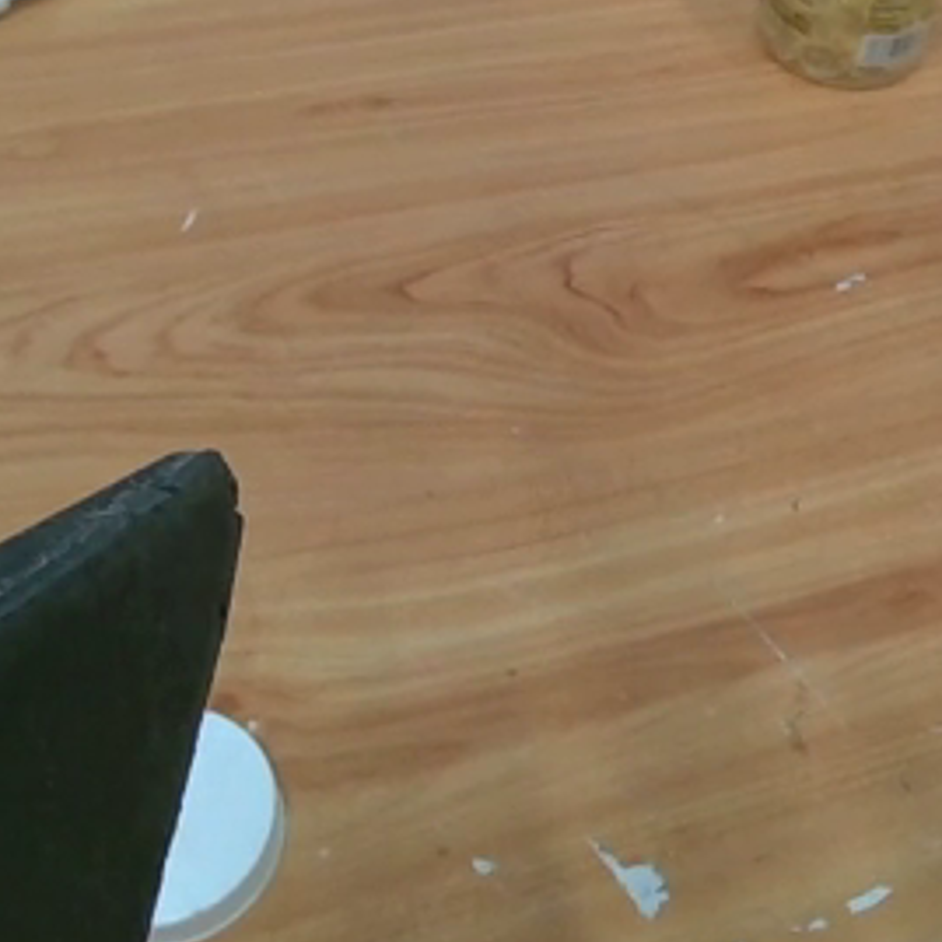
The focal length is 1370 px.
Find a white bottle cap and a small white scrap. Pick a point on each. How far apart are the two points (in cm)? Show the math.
White bottle cap: at (222, 859), depth: about 23.2 cm
Small white scrap: at (642, 884), depth: about 24.7 cm
Difference across the image: about 7.3 cm
Depth difference = 24.7 - 23.2 = 1.5 cm
Straight-line distance = sqrt(difference across the image^2 + depth difference^2) = sqrt(7.3^2 + 1.5^2) = 7.5 cm
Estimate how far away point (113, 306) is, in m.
0.321
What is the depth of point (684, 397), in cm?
31.9
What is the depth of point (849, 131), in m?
0.383
